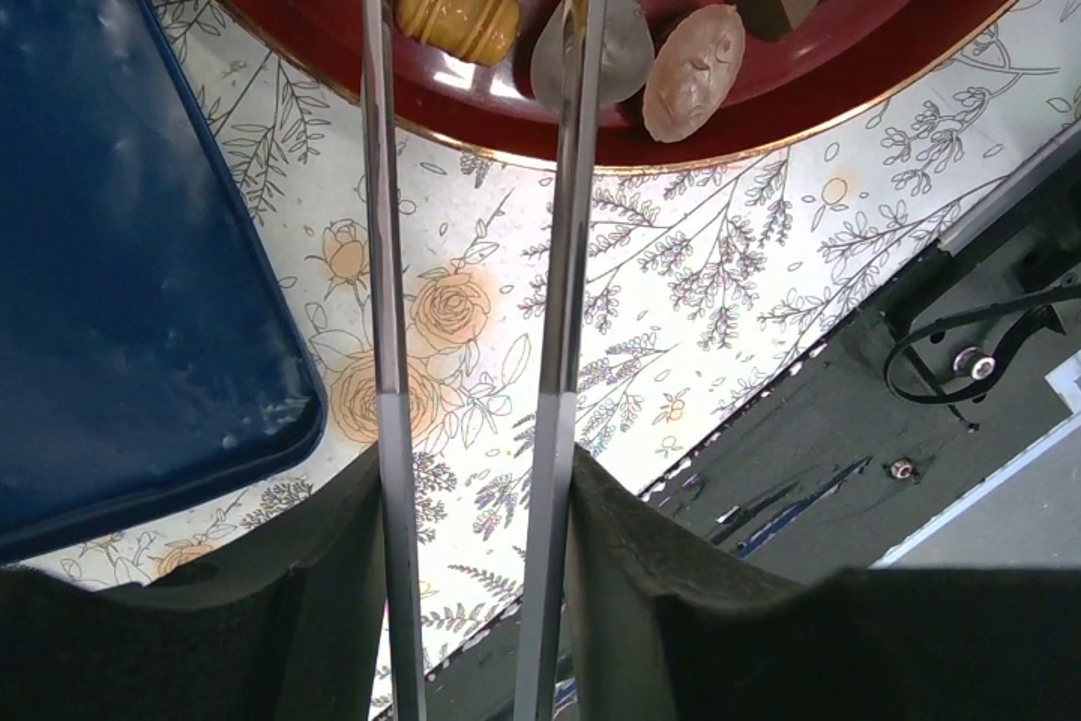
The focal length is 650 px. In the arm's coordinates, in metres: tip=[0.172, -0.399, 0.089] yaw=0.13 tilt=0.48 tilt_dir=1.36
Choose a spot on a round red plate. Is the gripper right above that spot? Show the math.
Round red plate: at (867, 44)
Going straight down, the gripper lands at: (441, 325)
Gap right in the picture ≈ 0.127 m
Gap up in the picture ≈ 0.087 m
Picture right, in the arm's axes = (cos(yaw), sin(yaw)) = (cos(0.13), sin(0.13)) = (0.992, 0.130)
Picture up, in the arm's axes = (-sin(yaw), cos(yaw)) = (-0.130, 0.992)
Move = gap right × picture right + gap up × picture up = 0.127 × (0.992, 0.130) + 0.087 × (-0.130, 0.992) = (0.115, 0.103) m
Target = tip + move = (0.172, -0.399) + (0.115, 0.103) = (0.287, -0.296) m
Length of the move = √(0.115² + 0.103²) = 0.154 m
Lined up (within 0.02 m)? 0.154 ≥ 0.02, so no
